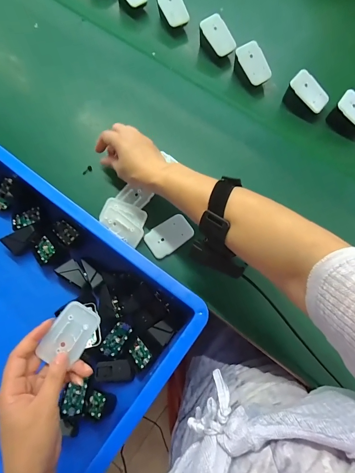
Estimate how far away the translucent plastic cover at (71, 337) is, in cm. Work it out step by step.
Edge pixels: (87, 306), (48, 364)
Actual size: about 8.1 cm
Size in pixels = sqrt((87 - 48)^2 + (364 - 306)^2) = 70 px
Focal length: about 270 px
Depth = focal length * actual size / size in pixels = 270 * 8.1 / 70 = 31.2 cm
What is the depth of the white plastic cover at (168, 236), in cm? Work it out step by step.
Edge pixels: (149, 249), (189, 223)
Actual size: about 7.2 cm
Size in pixels = sqrt((189 - 149)^2 + (249 - 223)^2) = 48 px
Depth = focal length * actual size / size in pixels = 270 * 7.2 / 48 = 40.5 cm
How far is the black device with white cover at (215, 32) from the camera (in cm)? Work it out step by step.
Edge pixels: (206, 17), (230, 53)
Actual size: about 7.8 cm
Size in pixels = sqrt((230 - 206)^2 + (53 - 17)^2) = 43 px
Depth = focal length * actual size / size in pixels = 270 * 7.8 / 43 = 49.0 cm
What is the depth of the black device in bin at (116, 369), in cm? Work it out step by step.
Edge pixels: (94, 372), (133, 370)
Actual size: about 6.7 cm
Size in pixels = sqrt((133 - 94)^2 + (372 - 370)^2) = 39 px
Depth = focal length * actual size / size in pixels = 270 * 6.7 / 39 = 46.4 cm
